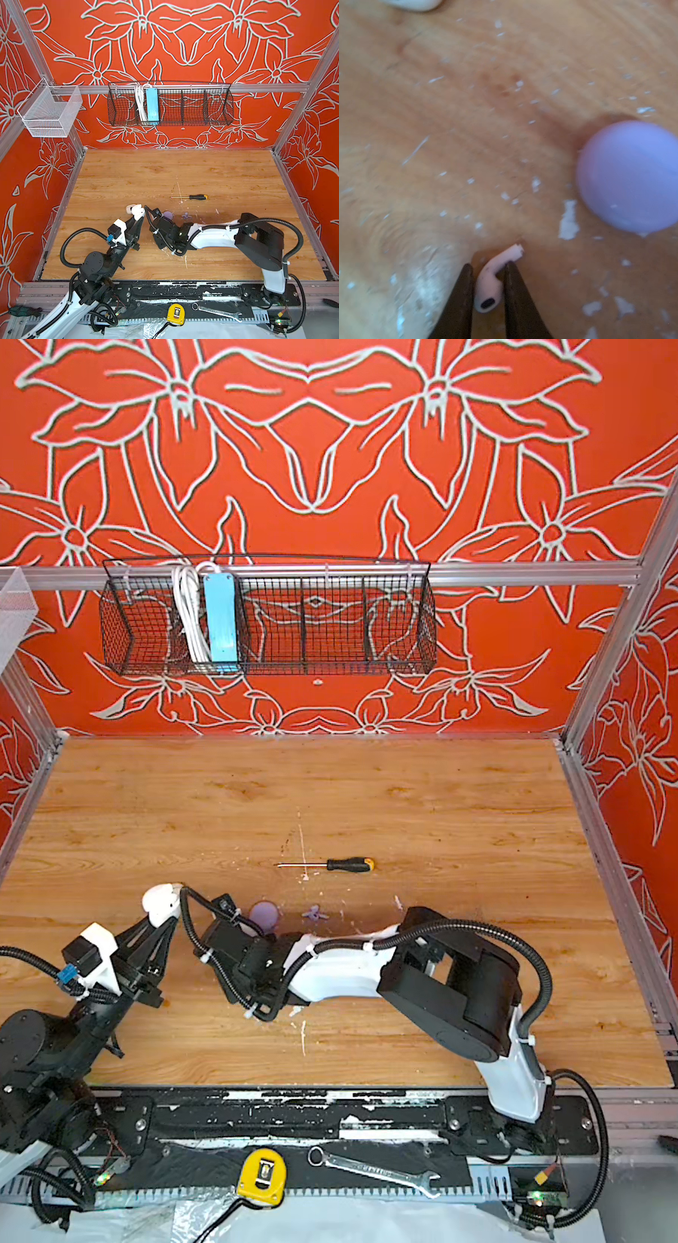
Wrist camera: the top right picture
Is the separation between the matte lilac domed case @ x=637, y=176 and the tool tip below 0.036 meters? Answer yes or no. no
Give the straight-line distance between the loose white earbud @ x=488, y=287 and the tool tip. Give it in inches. 0.3 inches
